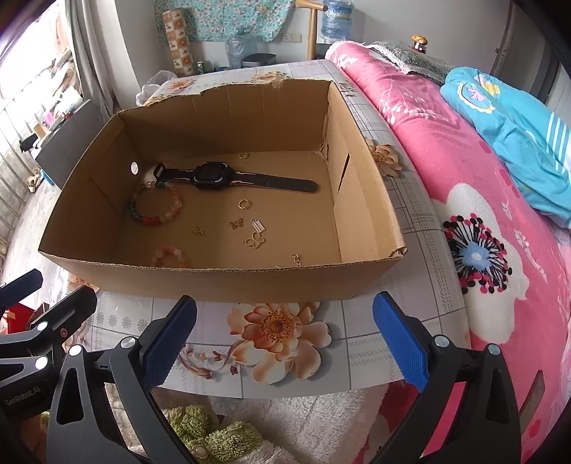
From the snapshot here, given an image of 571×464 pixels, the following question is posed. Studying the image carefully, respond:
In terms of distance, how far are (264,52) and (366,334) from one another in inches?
82.74

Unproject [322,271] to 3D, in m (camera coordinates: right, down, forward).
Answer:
(0.020, 0.018, 0.110)

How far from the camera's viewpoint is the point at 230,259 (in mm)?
220

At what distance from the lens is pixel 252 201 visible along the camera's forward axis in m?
0.254

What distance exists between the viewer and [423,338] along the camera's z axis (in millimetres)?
65

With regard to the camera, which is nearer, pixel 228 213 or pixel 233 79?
pixel 228 213

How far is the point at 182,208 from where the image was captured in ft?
0.825

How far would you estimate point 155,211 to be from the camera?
251 millimetres

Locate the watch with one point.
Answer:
[221, 177]

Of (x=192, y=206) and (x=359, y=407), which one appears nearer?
(x=359, y=407)

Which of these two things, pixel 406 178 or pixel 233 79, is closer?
pixel 406 178

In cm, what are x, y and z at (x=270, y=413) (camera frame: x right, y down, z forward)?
(-1.5, 20.3, 19.1)

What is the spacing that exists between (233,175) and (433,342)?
0.865 ft

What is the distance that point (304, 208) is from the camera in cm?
24.8

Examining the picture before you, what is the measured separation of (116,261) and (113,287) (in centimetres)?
6.5

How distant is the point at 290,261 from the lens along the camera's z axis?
219 mm

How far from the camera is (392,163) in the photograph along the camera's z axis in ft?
0.870

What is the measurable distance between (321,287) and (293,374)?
9.3 centimetres
